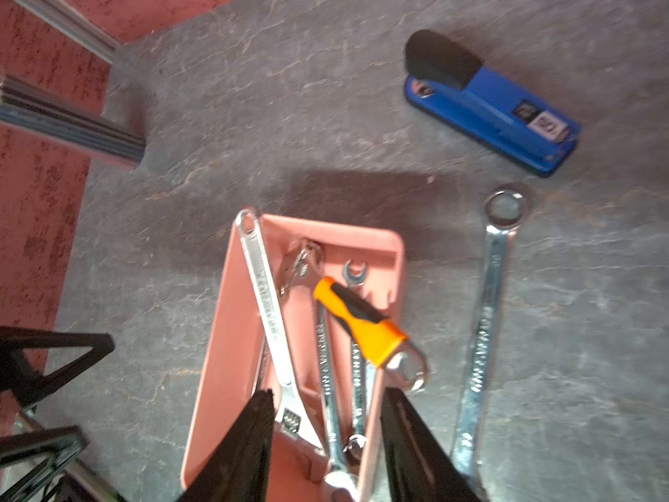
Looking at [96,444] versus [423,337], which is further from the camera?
[96,444]

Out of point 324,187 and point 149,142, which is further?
point 149,142

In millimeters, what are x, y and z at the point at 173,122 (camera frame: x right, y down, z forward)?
(-268, -199, 452)

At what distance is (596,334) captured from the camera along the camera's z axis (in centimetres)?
21.3

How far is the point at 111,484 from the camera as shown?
399mm

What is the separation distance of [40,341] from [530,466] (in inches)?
15.10

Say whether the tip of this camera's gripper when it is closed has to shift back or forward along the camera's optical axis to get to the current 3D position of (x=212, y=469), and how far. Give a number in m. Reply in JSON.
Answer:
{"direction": "back", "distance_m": 0.033}

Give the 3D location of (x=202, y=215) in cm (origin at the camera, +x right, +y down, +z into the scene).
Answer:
(-19.1, -4.8, 39.6)

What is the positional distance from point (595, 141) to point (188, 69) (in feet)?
1.78

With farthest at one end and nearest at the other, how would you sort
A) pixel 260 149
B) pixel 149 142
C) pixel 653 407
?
1. pixel 149 142
2. pixel 260 149
3. pixel 653 407

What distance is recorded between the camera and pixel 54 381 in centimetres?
22.2

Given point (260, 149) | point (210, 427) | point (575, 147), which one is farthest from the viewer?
point (260, 149)

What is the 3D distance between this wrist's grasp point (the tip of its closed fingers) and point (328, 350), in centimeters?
18.6

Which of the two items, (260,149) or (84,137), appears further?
(84,137)

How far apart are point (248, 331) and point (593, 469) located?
0.29 m

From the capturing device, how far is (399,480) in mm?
85

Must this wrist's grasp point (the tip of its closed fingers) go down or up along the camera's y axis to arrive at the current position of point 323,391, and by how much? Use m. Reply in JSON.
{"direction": "down", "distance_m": 0.075}

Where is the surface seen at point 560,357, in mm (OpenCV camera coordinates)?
(169, 74, 219)

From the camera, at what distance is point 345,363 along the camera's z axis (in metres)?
0.28

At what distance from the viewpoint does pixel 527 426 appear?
0.22m

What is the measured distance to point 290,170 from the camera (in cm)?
34.3

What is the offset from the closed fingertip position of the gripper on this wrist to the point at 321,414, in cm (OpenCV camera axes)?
(-1.0, 10.0, 18.3)

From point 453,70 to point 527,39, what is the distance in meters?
0.10

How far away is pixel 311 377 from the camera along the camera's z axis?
0.29 meters

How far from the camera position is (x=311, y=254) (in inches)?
10.96

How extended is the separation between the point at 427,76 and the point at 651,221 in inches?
7.50

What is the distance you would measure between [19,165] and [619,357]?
0.86 meters
